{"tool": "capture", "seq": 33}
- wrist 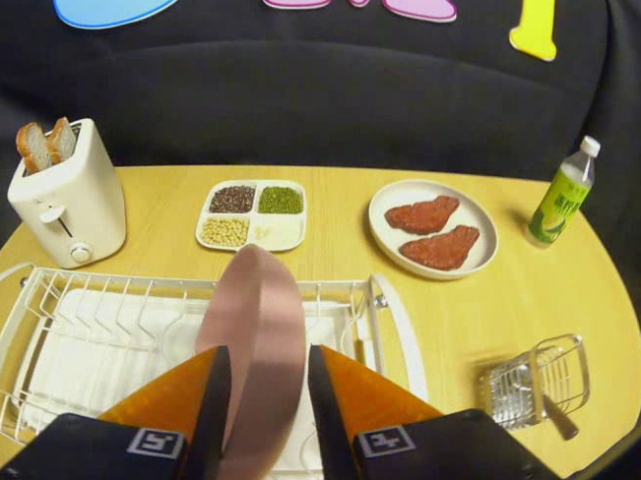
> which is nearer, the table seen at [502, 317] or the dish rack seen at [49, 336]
the dish rack
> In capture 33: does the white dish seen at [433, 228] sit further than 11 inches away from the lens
yes
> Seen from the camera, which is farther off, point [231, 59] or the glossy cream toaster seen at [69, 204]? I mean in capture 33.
point [231, 59]
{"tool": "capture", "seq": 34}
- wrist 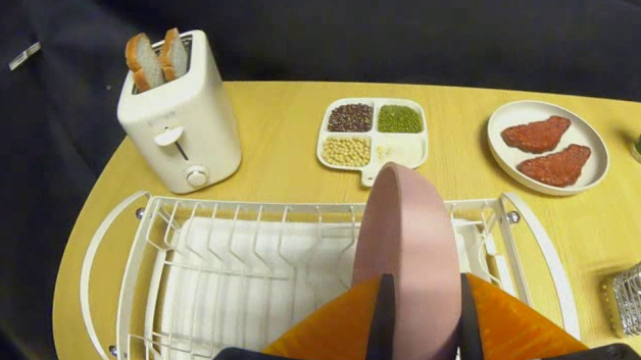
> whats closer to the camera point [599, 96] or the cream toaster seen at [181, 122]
the cream toaster seen at [181, 122]
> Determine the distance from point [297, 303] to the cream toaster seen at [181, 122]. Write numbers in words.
ten inches
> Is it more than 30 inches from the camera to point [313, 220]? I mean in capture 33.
no
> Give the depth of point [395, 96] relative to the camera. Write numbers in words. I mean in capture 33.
twenty-one inches
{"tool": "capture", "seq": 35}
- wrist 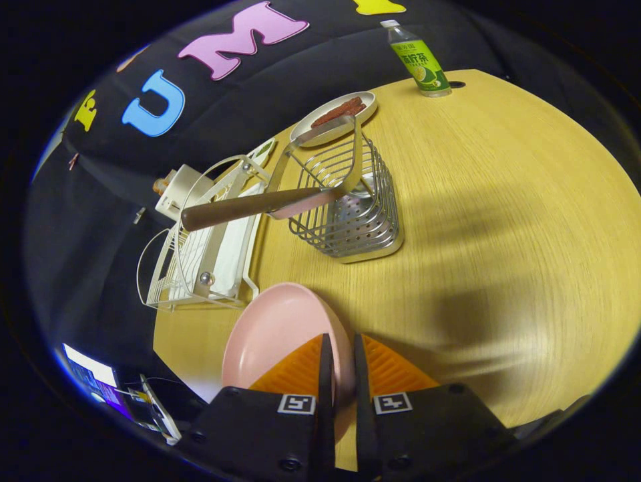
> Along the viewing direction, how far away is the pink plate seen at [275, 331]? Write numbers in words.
eight inches
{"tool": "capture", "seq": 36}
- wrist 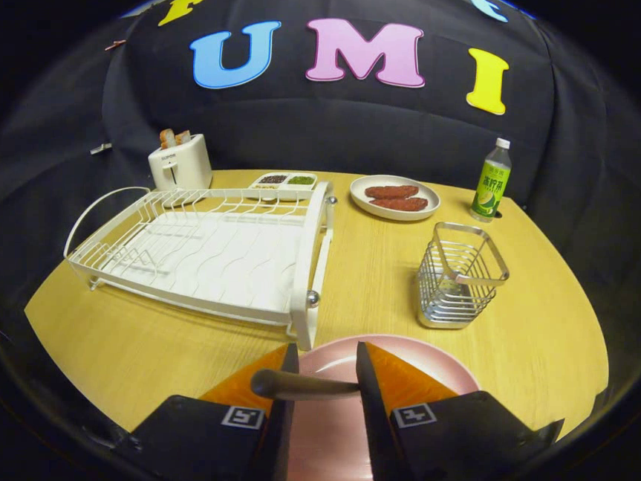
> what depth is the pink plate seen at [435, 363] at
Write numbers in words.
eight inches
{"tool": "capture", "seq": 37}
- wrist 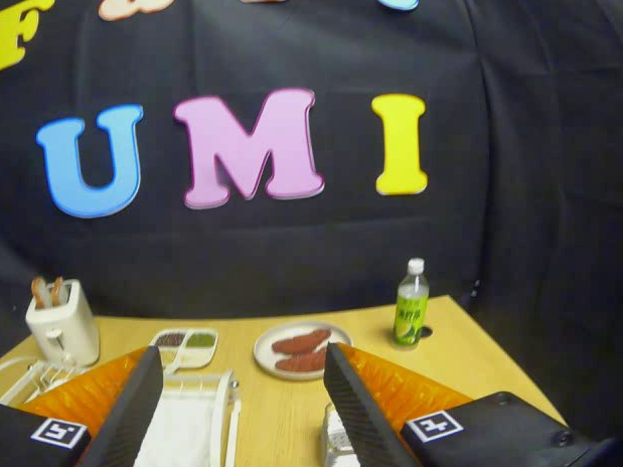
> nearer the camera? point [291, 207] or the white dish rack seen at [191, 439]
the white dish rack seen at [191, 439]
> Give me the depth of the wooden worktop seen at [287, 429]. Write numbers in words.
seventeen inches
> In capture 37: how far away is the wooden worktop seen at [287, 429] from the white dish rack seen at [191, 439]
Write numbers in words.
six inches
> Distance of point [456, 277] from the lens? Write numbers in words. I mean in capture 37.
forty inches
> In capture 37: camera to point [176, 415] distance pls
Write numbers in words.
eighteen inches
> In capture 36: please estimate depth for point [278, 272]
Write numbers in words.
thirteen inches
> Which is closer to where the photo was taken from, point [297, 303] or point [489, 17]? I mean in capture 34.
point [297, 303]
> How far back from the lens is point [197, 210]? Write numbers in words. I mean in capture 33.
nineteen inches
